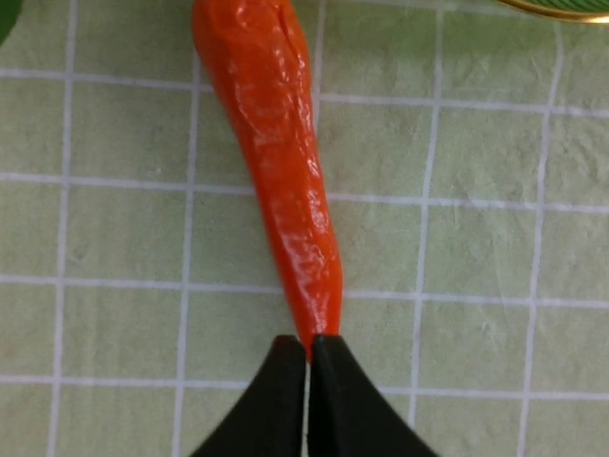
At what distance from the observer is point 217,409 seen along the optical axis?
0.772 feet

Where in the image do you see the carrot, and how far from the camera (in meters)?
[282,165], 0.202 meters

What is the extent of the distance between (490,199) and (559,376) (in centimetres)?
8.2

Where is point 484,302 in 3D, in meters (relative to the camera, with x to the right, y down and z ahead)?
(0.075, 0.031, 0.241)

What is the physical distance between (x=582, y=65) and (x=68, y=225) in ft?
0.71

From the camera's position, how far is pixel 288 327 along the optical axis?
0.774 ft

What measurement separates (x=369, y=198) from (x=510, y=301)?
7.4 cm

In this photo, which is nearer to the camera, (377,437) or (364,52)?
(377,437)

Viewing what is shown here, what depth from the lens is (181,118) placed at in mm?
228

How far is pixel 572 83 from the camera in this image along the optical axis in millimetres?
240

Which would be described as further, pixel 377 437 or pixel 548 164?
pixel 548 164

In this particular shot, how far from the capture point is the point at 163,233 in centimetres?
22.8

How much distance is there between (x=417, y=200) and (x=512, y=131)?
0.05m

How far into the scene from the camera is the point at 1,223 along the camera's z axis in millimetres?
222

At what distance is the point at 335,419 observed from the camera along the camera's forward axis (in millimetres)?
82

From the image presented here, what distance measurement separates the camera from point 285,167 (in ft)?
0.66

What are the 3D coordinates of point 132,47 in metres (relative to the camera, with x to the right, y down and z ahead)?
(-0.067, -0.071, 0.226)
